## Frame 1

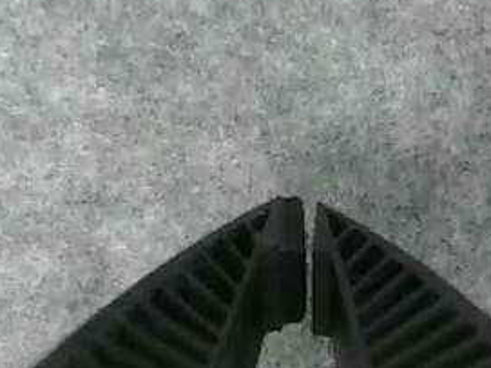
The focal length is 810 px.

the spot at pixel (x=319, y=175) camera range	14 cm
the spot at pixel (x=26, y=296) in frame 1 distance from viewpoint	15 cm
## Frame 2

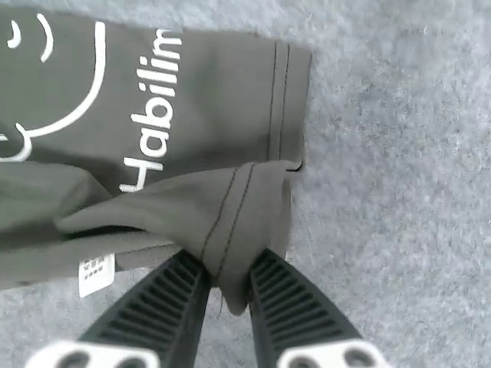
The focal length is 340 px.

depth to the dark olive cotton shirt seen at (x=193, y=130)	17 cm
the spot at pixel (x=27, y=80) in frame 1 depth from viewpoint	15 cm
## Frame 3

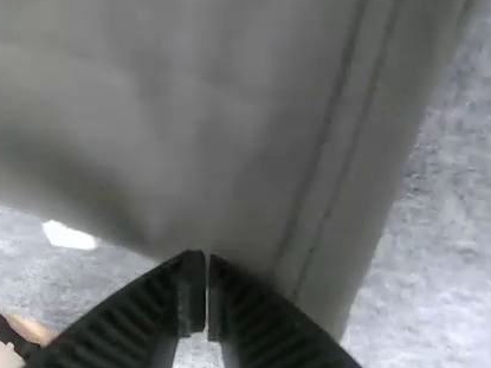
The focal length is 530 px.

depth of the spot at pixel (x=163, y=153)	14 cm
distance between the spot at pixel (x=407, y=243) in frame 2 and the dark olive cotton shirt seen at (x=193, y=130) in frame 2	15 cm
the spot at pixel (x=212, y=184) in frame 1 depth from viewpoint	14 cm
